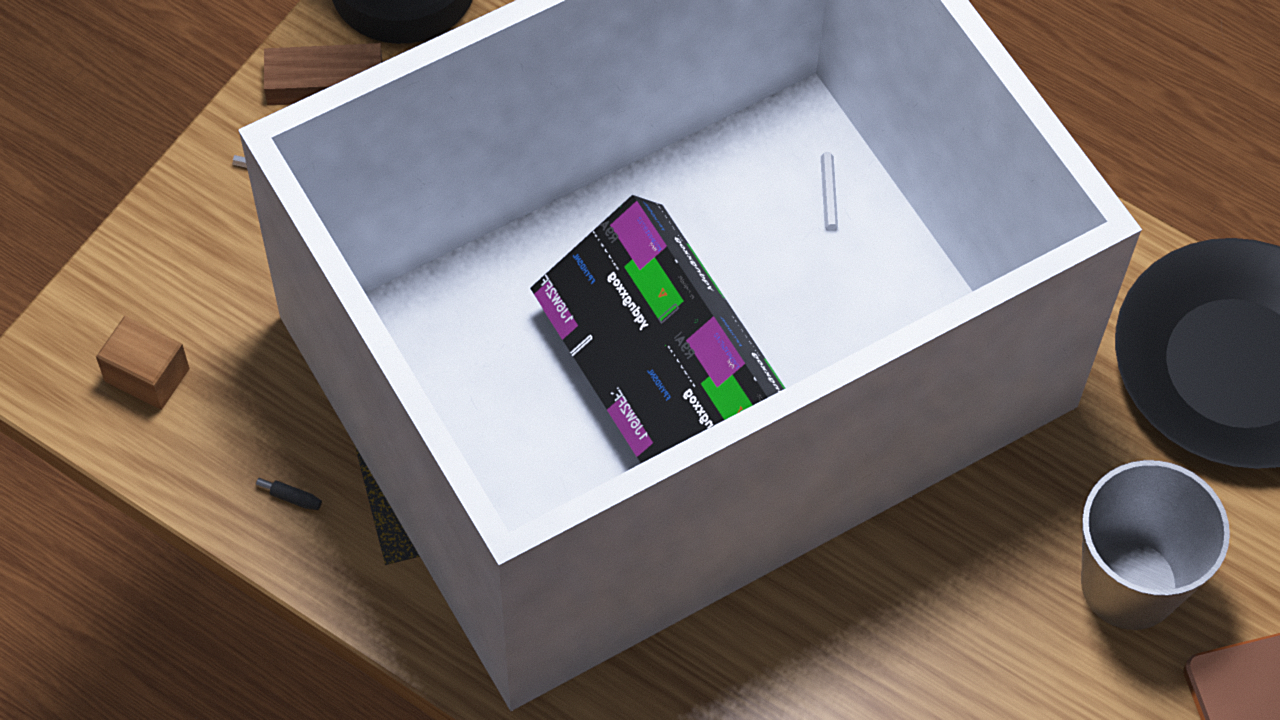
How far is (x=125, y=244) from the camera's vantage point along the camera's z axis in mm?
1714

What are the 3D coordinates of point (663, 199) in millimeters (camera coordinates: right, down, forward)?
(15, -103, 1731)

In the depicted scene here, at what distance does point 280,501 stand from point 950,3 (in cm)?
49.8

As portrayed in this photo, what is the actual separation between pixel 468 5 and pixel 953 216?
361 mm

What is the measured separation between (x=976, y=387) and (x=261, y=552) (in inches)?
17.23

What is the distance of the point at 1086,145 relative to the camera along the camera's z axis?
2.57m

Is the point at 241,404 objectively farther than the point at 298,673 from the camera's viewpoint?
No

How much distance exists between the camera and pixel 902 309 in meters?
1.70

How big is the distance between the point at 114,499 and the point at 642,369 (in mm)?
333

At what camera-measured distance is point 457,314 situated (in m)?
1.69

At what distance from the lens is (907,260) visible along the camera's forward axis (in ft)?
5.62

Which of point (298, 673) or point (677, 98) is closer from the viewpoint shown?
point (677, 98)

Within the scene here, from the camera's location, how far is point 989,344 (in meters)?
1.50

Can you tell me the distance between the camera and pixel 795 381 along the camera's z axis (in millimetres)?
1673

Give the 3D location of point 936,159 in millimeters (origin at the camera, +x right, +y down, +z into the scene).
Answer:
(182, -123, 1658)

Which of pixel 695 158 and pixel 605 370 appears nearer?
pixel 605 370

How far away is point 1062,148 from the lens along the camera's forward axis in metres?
1.50
